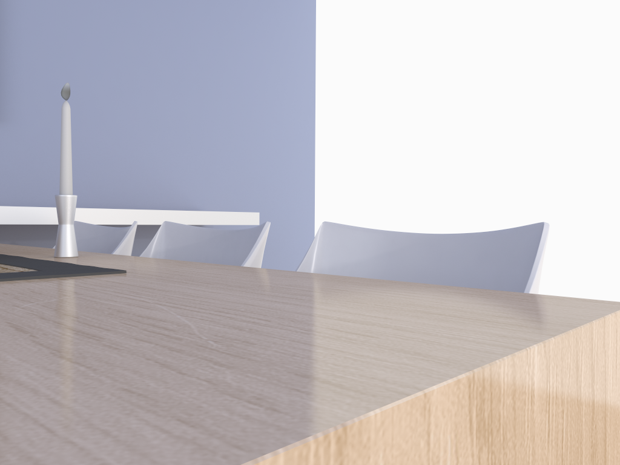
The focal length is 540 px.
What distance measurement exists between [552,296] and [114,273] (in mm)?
541

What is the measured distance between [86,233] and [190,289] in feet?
4.75

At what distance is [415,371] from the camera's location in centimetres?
25

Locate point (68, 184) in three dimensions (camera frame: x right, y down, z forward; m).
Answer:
(-0.48, -0.10, 1.06)

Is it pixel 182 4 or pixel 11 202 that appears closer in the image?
pixel 11 202

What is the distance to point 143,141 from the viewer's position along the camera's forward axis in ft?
8.79

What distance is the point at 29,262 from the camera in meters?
0.88

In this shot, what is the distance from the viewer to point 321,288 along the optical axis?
1.90 feet

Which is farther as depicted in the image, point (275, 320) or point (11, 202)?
point (11, 202)

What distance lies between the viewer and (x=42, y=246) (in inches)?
92.1

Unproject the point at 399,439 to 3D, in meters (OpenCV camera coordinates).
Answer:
(0.04, 0.08, 0.21)

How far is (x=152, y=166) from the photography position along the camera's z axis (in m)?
2.72

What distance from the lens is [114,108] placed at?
2.57m

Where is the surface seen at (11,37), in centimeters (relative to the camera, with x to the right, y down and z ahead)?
(-124, -81, 224)

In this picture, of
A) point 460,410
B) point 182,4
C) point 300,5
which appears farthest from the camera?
point 300,5

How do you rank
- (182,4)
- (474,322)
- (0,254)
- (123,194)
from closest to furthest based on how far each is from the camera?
(474,322) → (0,254) → (123,194) → (182,4)

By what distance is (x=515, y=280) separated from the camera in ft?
2.62

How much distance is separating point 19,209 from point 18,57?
0.81 m

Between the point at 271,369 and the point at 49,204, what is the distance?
239 cm

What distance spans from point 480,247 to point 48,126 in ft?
6.90

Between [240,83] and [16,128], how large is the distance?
1.27 m

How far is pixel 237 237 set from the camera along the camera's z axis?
1333 millimetres

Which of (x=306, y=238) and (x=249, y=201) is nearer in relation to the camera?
(x=249, y=201)
